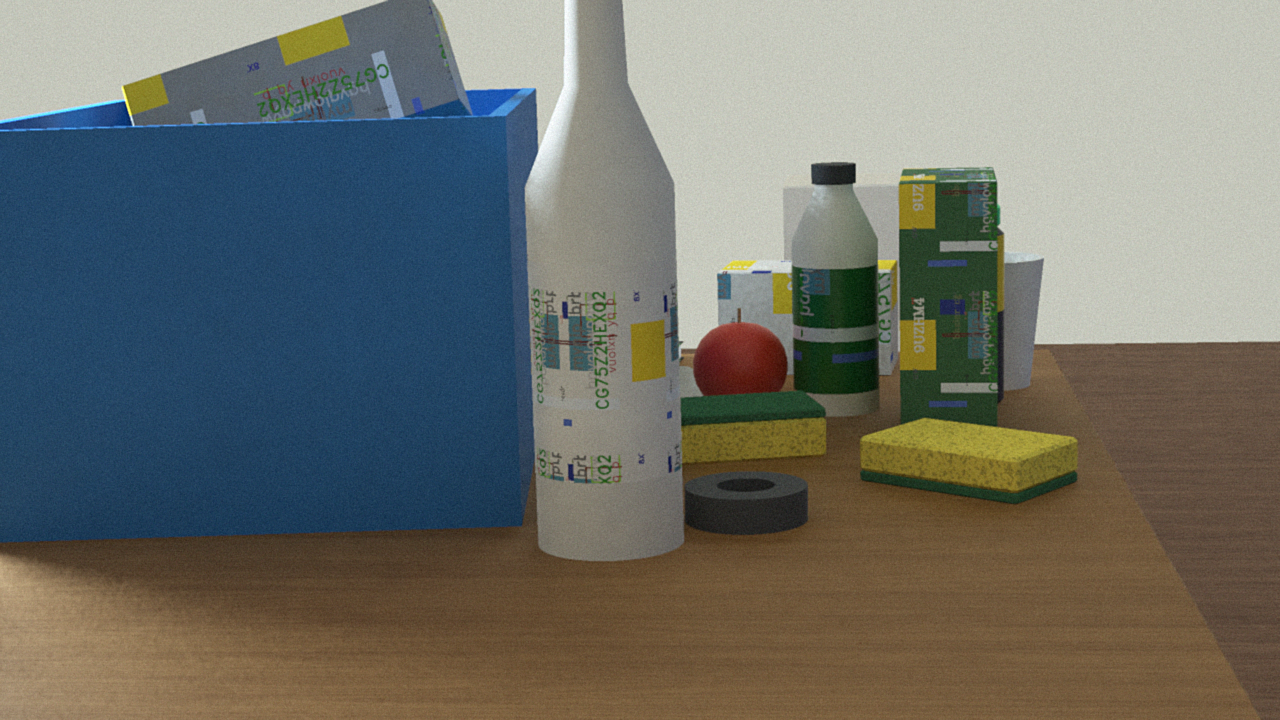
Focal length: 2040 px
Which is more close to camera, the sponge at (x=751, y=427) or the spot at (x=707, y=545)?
The spot at (x=707, y=545).
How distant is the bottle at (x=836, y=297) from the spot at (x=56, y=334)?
0.52 meters.
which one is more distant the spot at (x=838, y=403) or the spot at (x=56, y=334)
The spot at (x=838, y=403).
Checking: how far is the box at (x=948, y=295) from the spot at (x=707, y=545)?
0.28 meters.
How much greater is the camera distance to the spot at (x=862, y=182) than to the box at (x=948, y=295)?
2.61 meters.
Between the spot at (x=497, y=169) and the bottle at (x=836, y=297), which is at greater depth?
The bottle at (x=836, y=297).
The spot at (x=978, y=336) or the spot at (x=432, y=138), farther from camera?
The spot at (x=978, y=336).
